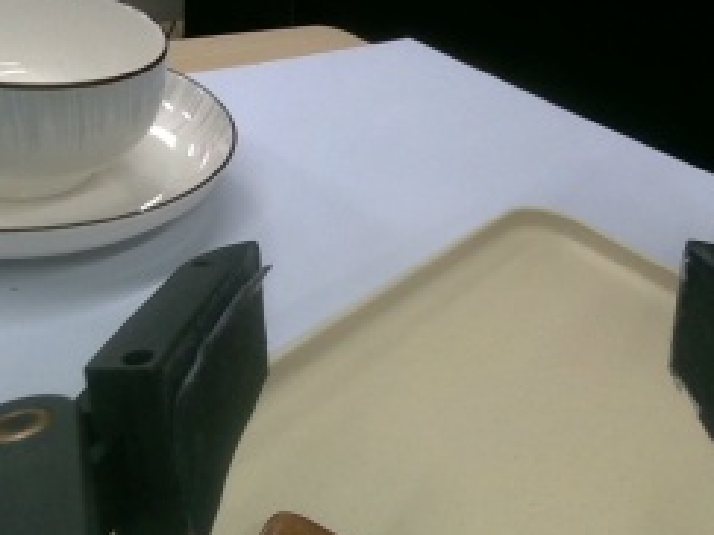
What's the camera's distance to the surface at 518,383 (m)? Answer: 0.247 m
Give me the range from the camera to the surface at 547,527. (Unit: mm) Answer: 198 mm
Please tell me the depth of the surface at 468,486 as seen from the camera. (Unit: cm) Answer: 20.4 cm
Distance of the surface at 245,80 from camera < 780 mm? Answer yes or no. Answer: Yes
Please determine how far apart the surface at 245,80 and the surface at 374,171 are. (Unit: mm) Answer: 133 mm
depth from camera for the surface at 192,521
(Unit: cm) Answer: 8.1 cm
